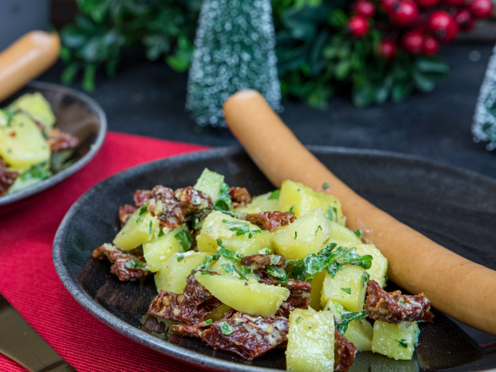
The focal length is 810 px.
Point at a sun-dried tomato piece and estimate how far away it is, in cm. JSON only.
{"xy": [241, 333], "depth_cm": 28.5}
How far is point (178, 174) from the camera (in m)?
0.405
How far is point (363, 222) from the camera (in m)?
0.356
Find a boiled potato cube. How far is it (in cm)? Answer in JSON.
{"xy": [244, 294], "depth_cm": 29.3}
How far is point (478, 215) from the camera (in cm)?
38.0
